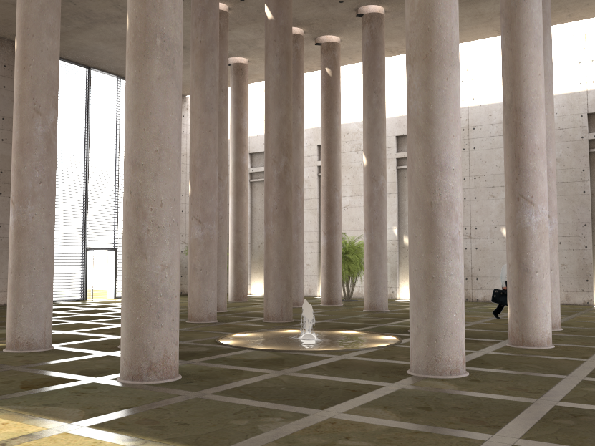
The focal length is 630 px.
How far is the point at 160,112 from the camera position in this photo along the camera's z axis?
348 inches

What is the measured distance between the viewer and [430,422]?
6.43m

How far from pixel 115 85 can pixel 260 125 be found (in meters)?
7.43

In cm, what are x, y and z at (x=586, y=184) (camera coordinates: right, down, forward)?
(1105, -148, 2426)

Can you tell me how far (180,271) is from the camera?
3298 cm

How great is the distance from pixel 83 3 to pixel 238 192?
953cm

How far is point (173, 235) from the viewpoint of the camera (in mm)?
8893

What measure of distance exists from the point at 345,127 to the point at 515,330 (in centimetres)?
1922

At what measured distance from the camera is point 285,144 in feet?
58.2

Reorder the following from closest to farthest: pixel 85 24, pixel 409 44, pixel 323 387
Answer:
1. pixel 323 387
2. pixel 409 44
3. pixel 85 24

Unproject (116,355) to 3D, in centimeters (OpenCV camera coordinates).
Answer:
(-318, 233, 1119)

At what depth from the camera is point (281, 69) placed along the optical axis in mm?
17820

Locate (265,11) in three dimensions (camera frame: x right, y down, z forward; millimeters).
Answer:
(-902, -6056, 18151)

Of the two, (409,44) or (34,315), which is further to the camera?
(34,315)

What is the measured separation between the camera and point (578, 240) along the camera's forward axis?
24.3 meters

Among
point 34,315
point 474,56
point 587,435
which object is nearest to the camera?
point 587,435

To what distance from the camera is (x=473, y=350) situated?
11.7 m

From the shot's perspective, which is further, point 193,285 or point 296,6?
point 296,6

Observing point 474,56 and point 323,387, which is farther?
point 474,56

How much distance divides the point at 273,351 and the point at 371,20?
14.3 metres

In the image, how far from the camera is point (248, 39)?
25.2 metres

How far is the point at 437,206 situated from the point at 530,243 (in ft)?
12.9

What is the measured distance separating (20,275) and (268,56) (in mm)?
9471
